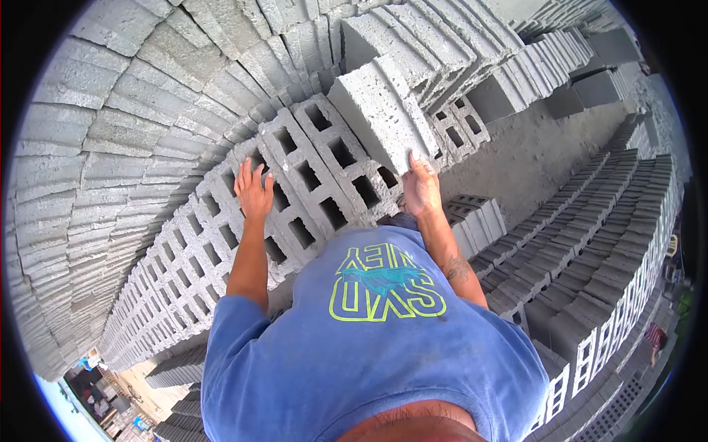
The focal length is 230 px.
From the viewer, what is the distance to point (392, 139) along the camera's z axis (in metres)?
0.364

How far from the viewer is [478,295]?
36.8 centimetres

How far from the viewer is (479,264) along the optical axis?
1.226 meters

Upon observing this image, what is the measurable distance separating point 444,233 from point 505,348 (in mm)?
253

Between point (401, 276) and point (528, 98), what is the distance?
0.785 m

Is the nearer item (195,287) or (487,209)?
(195,287)

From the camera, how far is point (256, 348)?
183mm

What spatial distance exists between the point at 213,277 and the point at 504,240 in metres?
1.576

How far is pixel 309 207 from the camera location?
55.4 centimetres

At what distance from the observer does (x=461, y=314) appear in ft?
0.695

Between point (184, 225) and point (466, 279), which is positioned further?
point (184, 225)

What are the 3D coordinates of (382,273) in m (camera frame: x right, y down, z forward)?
(0.037, 0.051, 0.285)

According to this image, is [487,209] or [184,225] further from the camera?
[487,209]

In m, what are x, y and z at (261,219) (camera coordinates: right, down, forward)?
(-0.222, -0.035, 0.522)

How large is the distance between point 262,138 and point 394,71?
38.5 centimetres

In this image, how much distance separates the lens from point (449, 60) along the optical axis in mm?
310

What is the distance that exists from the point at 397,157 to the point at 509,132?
4.720ft

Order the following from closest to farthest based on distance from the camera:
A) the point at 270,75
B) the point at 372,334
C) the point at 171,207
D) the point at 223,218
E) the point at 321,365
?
1. the point at 321,365
2. the point at 372,334
3. the point at 270,75
4. the point at 223,218
5. the point at 171,207

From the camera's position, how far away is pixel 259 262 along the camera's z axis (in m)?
0.438

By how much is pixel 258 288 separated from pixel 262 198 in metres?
0.239

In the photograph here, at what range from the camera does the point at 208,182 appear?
559mm

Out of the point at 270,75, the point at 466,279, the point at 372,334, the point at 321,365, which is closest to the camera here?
the point at 321,365

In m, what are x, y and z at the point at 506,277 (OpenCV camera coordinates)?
(0.787, 0.223, 0.953)
